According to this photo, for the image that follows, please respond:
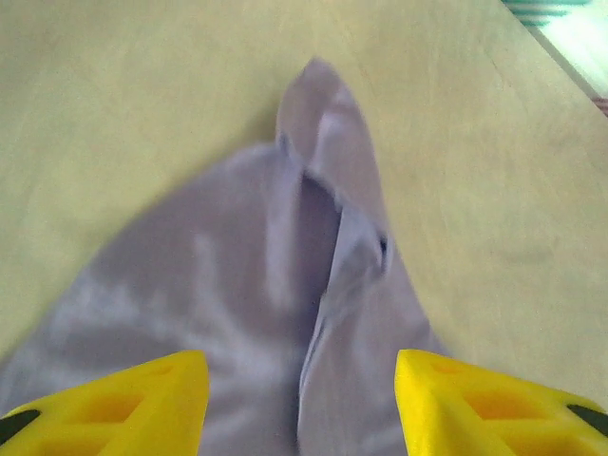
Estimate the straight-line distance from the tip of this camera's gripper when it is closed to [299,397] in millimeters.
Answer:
88

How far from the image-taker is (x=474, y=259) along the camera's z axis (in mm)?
222

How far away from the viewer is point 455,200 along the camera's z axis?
0.22m

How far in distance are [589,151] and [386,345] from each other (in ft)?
0.75

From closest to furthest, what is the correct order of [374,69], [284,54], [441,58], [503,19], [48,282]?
1. [48,282]
2. [284,54]
3. [374,69]
4. [441,58]
5. [503,19]

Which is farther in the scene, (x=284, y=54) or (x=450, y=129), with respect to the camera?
(x=450, y=129)

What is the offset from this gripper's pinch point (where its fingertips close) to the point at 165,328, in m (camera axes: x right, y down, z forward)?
(-0.053, 0.004, 0.053)

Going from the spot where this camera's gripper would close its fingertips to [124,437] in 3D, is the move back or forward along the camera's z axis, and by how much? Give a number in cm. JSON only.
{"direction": "back", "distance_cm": 3.6}

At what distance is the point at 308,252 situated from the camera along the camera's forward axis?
173mm

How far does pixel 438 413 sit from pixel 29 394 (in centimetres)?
13.3

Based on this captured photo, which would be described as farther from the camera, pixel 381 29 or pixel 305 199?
pixel 381 29

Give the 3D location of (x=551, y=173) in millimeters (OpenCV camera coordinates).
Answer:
(177, -39, 258)

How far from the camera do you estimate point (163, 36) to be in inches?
5.79

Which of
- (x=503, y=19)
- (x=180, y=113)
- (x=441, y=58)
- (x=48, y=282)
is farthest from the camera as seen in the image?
(x=503, y=19)

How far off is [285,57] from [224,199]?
7.2cm

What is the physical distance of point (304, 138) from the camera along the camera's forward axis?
174 mm

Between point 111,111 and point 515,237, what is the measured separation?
0.24 m

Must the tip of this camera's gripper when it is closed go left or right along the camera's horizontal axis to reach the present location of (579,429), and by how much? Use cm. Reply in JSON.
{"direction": "right", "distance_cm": 4.3}

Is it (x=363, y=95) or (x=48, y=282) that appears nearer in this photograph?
(x=48, y=282)

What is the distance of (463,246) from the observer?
0.22 m

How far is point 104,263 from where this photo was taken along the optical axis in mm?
136

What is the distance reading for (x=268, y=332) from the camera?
0.16m

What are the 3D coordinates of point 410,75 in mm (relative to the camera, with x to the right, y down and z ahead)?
(61, -84, 203)

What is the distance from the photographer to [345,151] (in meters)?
0.18

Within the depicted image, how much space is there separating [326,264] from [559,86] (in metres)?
0.23

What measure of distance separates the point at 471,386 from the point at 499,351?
19.0cm

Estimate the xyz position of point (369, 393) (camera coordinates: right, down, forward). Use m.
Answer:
(0.035, 0.083, 0.187)
